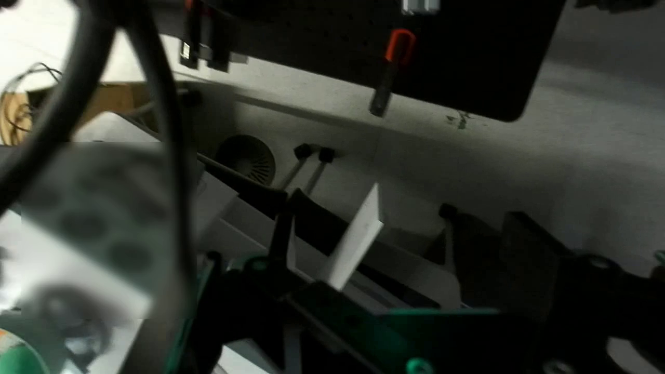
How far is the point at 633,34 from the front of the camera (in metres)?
1.144

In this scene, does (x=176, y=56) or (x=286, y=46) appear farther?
(x=176, y=56)

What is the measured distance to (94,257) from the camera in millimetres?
495

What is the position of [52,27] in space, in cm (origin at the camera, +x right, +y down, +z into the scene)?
(-98.9, -56.7, 134.8)

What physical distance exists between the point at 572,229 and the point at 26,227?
1504 millimetres

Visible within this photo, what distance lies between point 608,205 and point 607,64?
47.0cm

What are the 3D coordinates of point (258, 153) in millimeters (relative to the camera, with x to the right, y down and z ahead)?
(-263, -123, 1370)

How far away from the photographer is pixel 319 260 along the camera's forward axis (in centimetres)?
84.0

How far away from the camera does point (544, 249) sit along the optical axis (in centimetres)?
13.0

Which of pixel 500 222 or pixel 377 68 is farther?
pixel 500 222

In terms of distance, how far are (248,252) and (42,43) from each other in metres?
1.248

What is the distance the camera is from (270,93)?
51.96 inches

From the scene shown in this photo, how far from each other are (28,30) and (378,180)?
1362 millimetres

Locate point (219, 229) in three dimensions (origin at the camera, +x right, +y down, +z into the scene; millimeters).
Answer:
(-221, 83, 747)

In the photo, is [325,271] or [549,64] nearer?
[325,271]

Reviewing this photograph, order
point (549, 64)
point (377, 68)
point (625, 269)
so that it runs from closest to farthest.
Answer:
point (377, 68) → point (549, 64) → point (625, 269)

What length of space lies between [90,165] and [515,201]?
1262 millimetres

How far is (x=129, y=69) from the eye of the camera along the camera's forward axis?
4.427 feet

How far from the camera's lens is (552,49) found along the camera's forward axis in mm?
1184

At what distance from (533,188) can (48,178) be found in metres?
1.344

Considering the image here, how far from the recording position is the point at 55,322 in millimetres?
492

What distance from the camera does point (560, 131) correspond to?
1254mm

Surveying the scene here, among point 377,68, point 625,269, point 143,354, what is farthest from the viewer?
point 625,269
